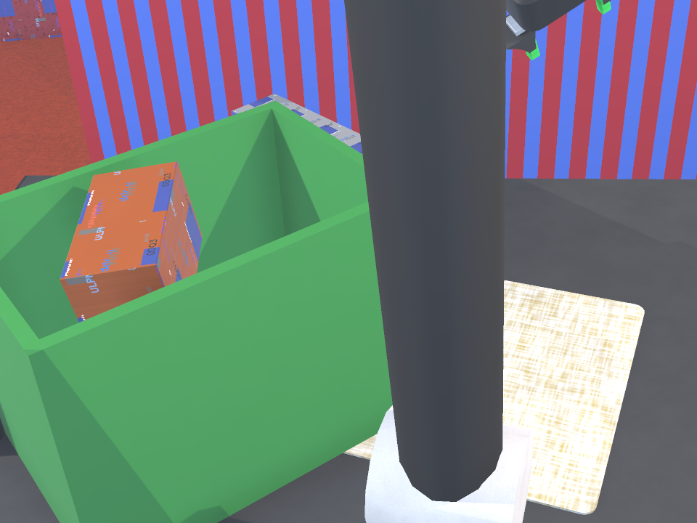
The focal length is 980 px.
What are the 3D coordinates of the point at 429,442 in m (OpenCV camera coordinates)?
(0.045, 0.100, 0.543)

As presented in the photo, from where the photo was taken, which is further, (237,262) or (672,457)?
(672,457)

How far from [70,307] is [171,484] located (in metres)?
0.194

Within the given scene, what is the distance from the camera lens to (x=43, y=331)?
81.1 centimetres

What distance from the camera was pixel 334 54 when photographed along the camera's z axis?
1346 mm

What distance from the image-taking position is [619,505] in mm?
752

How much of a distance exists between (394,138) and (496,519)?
274 mm

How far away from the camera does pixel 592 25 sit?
50.65 inches

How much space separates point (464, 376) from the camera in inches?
19.74

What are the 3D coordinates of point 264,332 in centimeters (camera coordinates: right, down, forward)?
(-5.9, 5.0, 69.4)

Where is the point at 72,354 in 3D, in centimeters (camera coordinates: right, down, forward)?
(-17.0, 5.7, 60.4)

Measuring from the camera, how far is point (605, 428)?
81.8 centimetres

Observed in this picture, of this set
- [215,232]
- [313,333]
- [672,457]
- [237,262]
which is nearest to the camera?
[237,262]

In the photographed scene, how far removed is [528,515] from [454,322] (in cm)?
33.5

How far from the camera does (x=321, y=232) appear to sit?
2.241 feet

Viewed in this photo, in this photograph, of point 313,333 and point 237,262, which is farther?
point 313,333

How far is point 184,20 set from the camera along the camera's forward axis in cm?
134.0

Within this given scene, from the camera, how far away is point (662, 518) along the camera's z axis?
0.740 metres

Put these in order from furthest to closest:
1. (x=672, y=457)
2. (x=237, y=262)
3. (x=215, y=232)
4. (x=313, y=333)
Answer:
(x=215, y=232) > (x=672, y=457) > (x=313, y=333) > (x=237, y=262)

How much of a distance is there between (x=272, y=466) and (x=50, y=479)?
166 mm

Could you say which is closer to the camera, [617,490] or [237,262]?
[237,262]

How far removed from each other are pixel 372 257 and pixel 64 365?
23.7 centimetres

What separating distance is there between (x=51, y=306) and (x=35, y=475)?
135 millimetres
